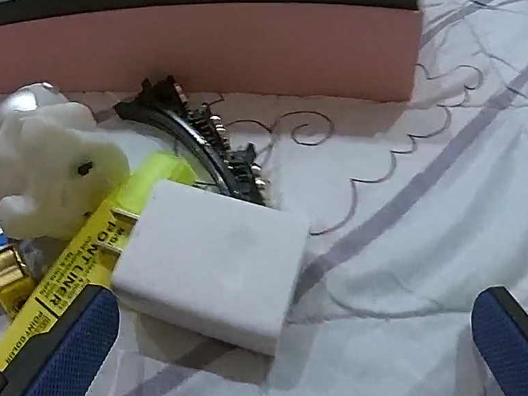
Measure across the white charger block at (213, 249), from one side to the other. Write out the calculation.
Real size ~ 3.9 cm
Edge pixels: (188, 328), (231, 198)
Size in the image = sqrt((231 - 188)**2 + (328 - 198)**2) = 137 px
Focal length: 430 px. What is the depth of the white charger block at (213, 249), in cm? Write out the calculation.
Distance = focal length * real size / size in the image = 430 * 3.9 / 137 = 12.2 cm
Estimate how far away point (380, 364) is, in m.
0.11
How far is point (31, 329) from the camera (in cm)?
11.0
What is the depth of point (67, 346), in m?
0.08
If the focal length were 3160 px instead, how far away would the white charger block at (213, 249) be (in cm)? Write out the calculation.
Distance = focal length * real size / size in the image = 3160 * 3.9 / 137 = 90.0 cm
